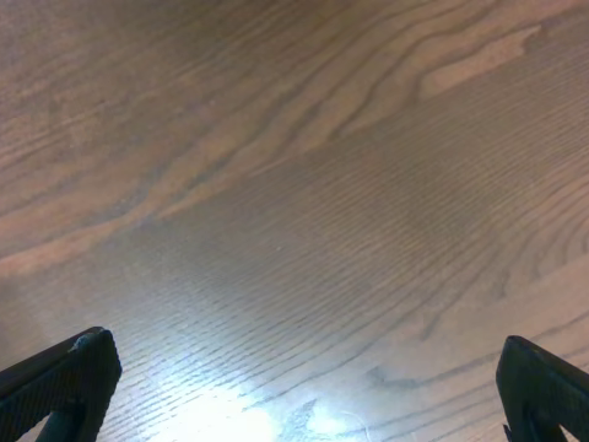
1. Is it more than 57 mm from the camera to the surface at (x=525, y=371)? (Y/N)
Y
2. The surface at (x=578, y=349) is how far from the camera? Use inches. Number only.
13.2
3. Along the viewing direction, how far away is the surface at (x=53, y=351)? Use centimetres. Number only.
7.8
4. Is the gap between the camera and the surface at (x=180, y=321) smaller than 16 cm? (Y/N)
N
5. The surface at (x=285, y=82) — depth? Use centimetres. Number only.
29.8
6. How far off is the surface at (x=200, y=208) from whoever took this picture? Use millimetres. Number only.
293
